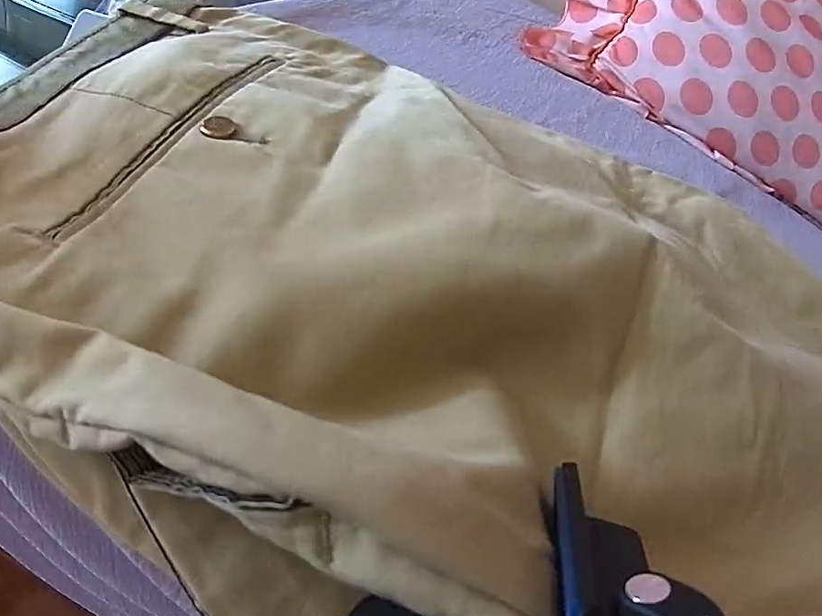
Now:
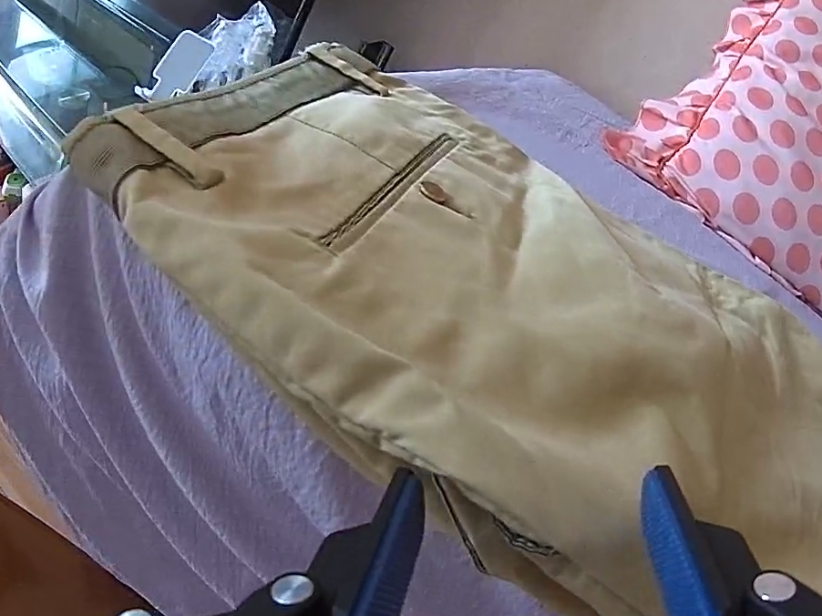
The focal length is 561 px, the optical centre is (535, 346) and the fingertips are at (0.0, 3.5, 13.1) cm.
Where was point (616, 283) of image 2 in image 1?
[463, 186]
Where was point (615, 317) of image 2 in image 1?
[450, 232]
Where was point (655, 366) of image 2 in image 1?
[508, 290]
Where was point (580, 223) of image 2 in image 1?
[432, 121]
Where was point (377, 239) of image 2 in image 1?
[123, 208]
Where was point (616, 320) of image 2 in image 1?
[451, 236]
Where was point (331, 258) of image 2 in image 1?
[51, 250]
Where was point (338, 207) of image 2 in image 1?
[89, 183]
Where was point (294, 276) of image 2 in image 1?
[1, 281]
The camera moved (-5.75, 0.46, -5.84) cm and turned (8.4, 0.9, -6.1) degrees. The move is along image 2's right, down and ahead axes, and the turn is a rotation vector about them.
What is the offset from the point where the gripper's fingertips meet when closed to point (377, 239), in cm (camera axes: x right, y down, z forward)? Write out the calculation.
Match in image 1: (123, 208)
Lens distortion: too large to triangulate
Depth by eye: about 17.7 cm
Right of the camera: about -5.2 cm
Down from the camera: about -3.5 cm
Offset = (right, down, depth) - fingertips = (-5.2, -3.5, 17.7) - (0.0, 3.5, 13.1) = (-5.2, -7.0, 4.6) cm
Between the fingers? no
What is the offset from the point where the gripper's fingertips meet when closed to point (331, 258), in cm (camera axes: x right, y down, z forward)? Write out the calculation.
Match in image 1: (51, 250)
Lens distortion: too large to triangulate
Depth by eye: about 16.0 cm
Right of the camera: about -6.2 cm
Down from the camera: about -2.7 cm
Offset = (right, down, depth) - fingertips = (-6.2, -2.7, 16.0) - (0.0, 3.5, 13.1) = (-6.2, -6.2, 2.9) cm
Between the fingers? no
